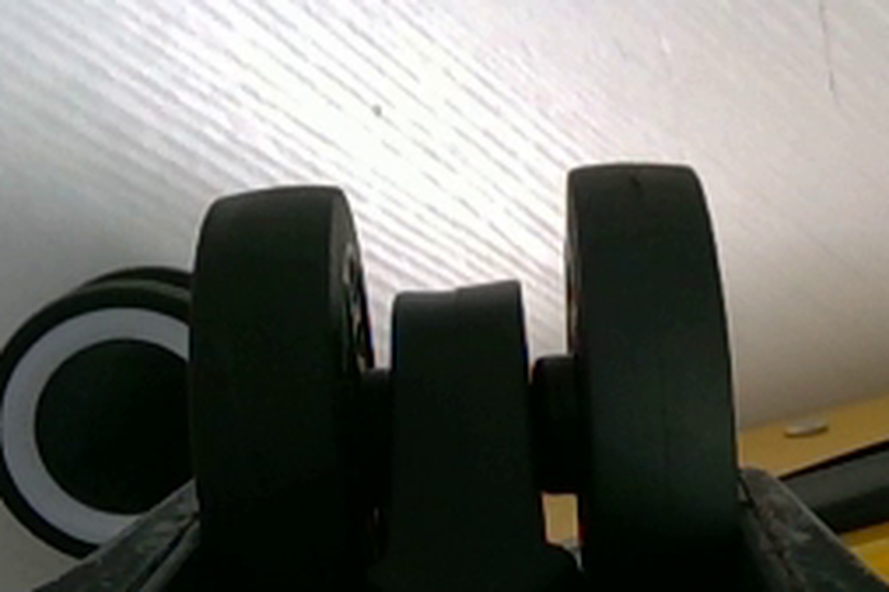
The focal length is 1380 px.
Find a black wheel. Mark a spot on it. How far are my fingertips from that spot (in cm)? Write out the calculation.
Where the fingertips would meet: at (487, 498), depth ≈ 14.9 cm
Black wheel: at (652, 366), depth ≈ 12.6 cm
Ahead = object depth - fingertip depth = 12.6 - 14.9 = -2.3 cm
Right of the fingertips ≈ 1.6 cm
Down from the fingertips ≈ -1.5 cm
Straight-line distance = sqrt(ahead^2 + right^2 + down^2) = sqrt((-2.3)^2 + 1.6^2 + (-1.5)^2) = 3.2 cm
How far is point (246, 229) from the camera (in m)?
0.13
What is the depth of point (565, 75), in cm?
31.9
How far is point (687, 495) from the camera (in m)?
0.12
